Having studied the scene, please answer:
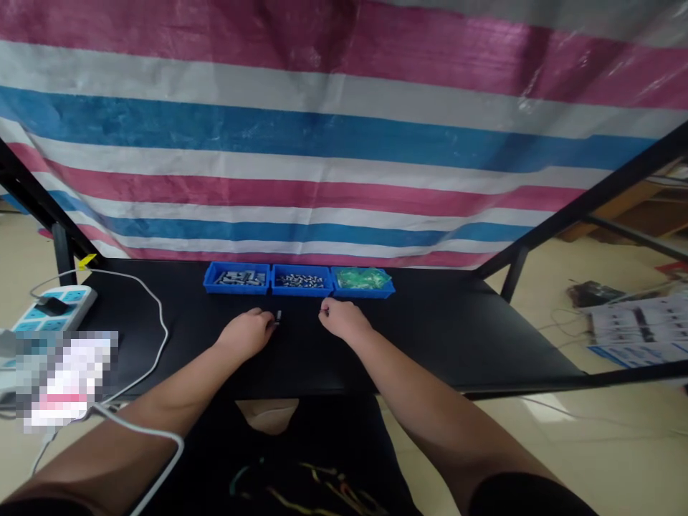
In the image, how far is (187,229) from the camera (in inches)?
17.61

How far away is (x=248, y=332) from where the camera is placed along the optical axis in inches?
13.84

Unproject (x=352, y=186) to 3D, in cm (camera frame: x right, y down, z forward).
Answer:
(1.3, -18.7, 46.1)

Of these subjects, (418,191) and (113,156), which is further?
(418,191)

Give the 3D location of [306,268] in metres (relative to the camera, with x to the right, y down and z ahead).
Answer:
(-0.102, 0.037, 0.591)

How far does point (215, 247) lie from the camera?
50.9 centimetres

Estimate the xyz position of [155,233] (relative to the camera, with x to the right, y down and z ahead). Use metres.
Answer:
(-0.437, -0.077, 0.434)

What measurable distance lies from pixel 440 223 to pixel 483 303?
39.8 cm

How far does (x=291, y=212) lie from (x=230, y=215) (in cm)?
13.4

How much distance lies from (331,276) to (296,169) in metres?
0.33

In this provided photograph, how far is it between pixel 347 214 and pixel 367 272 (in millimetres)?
203

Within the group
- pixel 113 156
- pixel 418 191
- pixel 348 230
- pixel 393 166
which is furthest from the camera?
pixel 348 230

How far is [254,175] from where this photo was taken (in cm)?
37.4

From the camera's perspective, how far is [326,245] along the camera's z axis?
0.60 metres

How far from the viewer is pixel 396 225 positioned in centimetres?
56.8

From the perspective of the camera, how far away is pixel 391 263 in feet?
2.45

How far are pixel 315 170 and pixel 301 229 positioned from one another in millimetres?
181

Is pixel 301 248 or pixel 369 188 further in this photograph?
pixel 301 248

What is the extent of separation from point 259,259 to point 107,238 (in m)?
0.45

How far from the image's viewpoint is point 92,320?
34.5 centimetres

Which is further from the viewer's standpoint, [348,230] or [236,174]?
[348,230]

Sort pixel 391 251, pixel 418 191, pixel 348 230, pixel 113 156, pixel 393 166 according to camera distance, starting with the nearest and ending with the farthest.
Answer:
pixel 113 156 < pixel 393 166 < pixel 418 191 < pixel 348 230 < pixel 391 251

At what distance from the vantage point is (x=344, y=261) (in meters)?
0.68
